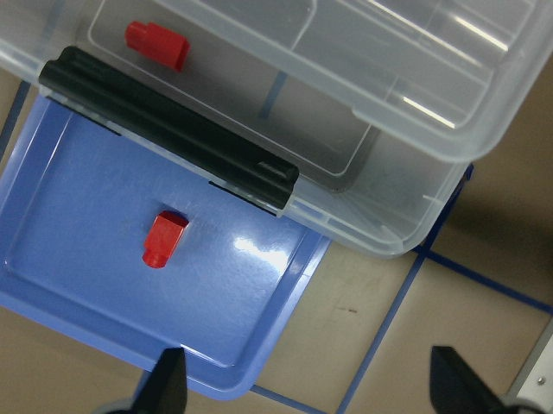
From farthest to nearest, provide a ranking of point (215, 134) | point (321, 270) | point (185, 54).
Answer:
point (321, 270) > point (185, 54) > point (215, 134)

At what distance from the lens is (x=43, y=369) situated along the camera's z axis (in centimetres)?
46.7

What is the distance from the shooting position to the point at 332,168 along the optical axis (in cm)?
44.9

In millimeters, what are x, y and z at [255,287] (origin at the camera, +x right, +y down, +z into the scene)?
(-29, 95, 466)

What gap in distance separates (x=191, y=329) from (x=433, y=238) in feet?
0.998

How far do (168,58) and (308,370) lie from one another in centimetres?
38.7

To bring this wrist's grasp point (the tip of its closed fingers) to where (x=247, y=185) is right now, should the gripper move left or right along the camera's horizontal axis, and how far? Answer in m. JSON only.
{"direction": "left", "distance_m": 0.034}

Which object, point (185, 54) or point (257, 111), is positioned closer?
point (185, 54)

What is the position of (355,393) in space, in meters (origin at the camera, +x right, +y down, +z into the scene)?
(0.094, 0.233, 0.497)

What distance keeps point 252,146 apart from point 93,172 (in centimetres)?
23.9

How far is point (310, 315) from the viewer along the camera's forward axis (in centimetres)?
47.7

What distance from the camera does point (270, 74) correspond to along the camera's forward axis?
1.406 ft

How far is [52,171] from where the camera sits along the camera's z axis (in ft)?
1.414

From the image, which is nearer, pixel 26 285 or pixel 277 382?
pixel 26 285

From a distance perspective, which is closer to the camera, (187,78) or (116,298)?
(187,78)

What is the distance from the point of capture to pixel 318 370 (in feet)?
1.604

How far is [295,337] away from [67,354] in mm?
268

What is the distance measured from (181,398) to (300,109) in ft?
1.141

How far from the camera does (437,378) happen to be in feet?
0.454

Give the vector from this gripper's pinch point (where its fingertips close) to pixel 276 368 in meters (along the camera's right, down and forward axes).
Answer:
(-0.016, 0.139, 0.324)

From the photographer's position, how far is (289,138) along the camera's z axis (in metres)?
0.441

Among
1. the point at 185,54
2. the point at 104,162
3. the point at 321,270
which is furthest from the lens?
the point at 321,270

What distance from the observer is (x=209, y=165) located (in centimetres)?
27.3

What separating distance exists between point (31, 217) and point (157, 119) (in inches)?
10.42

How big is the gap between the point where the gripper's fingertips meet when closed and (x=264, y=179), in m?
0.141

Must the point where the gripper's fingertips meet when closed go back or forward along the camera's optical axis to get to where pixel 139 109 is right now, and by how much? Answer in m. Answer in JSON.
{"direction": "forward", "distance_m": 0.105}

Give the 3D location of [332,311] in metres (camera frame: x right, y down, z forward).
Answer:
(0.062, 0.126, 0.478)
